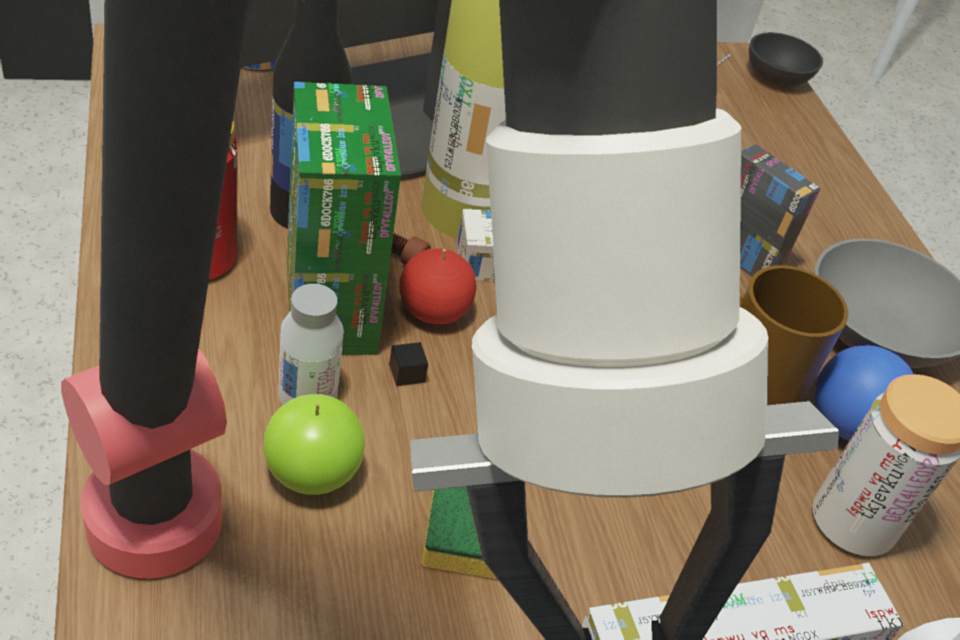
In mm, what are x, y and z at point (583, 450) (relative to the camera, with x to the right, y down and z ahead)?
(23, 29, 244)

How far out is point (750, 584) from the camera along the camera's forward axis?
69.1 cm

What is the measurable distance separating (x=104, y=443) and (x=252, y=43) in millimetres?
434

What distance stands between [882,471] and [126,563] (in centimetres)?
47.7

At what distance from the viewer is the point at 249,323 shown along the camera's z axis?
0.832 meters

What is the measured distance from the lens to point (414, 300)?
0.831 m

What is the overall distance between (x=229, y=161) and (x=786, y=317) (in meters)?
0.433

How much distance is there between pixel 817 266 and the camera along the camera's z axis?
91.7 centimetres

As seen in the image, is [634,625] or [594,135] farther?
[634,625]

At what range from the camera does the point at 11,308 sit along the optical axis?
5.358ft

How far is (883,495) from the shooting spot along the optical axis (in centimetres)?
71.6

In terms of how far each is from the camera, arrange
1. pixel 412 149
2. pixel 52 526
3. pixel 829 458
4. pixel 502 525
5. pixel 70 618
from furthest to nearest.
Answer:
pixel 52 526
pixel 412 149
pixel 829 458
pixel 70 618
pixel 502 525

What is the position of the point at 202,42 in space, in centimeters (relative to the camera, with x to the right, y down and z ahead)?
(-9.4, -9.4, 37.2)

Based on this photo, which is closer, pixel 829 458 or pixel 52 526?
pixel 829 458

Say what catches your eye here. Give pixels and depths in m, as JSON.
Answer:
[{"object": "jar", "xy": [890, 465], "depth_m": 0.699}]

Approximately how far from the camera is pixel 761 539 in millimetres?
283

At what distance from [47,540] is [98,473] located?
2.797 feet

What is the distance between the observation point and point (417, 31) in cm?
98.1
